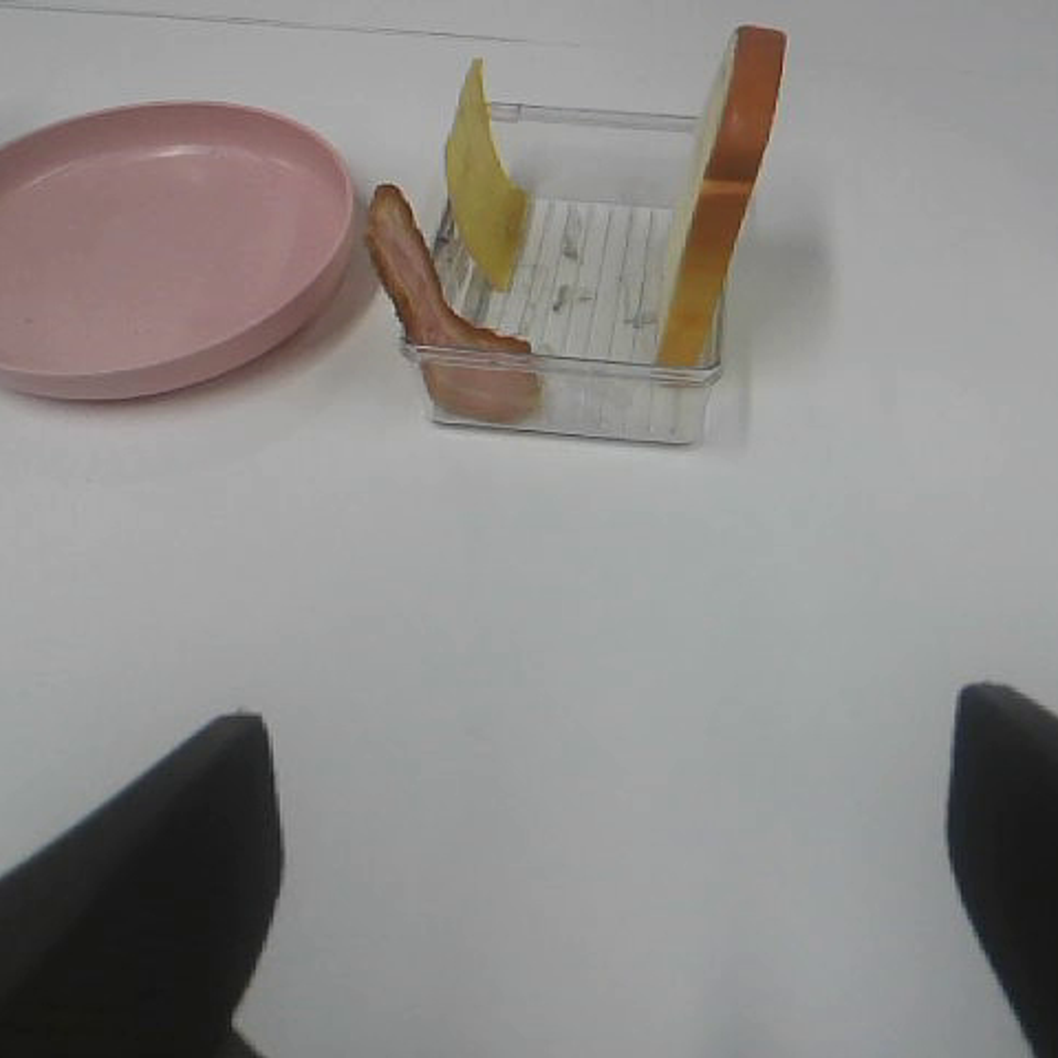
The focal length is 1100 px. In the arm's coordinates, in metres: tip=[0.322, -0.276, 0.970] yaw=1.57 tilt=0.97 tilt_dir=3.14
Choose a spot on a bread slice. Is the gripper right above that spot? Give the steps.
Bread slice: pixel (737, 122)
Going straight down, the gripper lands: below the image
Offset right in the image ≈ 0.057 m
Offset up in the image ≈ 0.299 m
Image right, in the arm's axes = (cos(yaw), sin(yaw)) = (cos(1.57), sin(1.57)) = (0.001, 1.000)
Image up, in the arm's axes = (-sin(yaw), cos(yaw)) = (-1.000, 0.001)
Move = offset right × image right + offset up × image up = 0.057 × (0.001, 1.000) + 0.299 × (-1.000, 0.001) = (-0.299, 0.057) m
Target = tip + move = (0.322, -0.276) + (-0.299, 0.057) = (0.023, -0.219) m
Distance to move = √((-0.299)² + 0.057²) = 0.304 m
Lined up (within 0.02 m)? 0.304 ≥ 0.02, so no
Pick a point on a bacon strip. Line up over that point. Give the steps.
Bacon strip: pixel (492, 395)
Going straight down, the gripper lands: below the image
Offset right in the image ≈ -0.036 m
Offset up in the image ≈ 0.253 m
Image right, in the arm's axes = (cos(yaw), sin(yaw)) = (cos(1.57), sin(1.57)) = (0.001, 1.000)
Image up, in the arm's axes = (-sin(yaw), cos(yaw)) = (-1.000, 0.001)
Move = offset right × image right + offset up × image up = -0.036 × (0.001, 1.000) + 0.253 × (-1.000, 0.001) = (-0.253, -0.036) m
Target = tip + move = (0.322, -0.276) + (-0.253, -0.036) = (0.069, -0.312) m
Distance to move = √((-0.253)² + (-0.036)²) = 0.256 m
Lined up to begin with (within 0.02 m)? 0.256 ≥ 0.02, so no
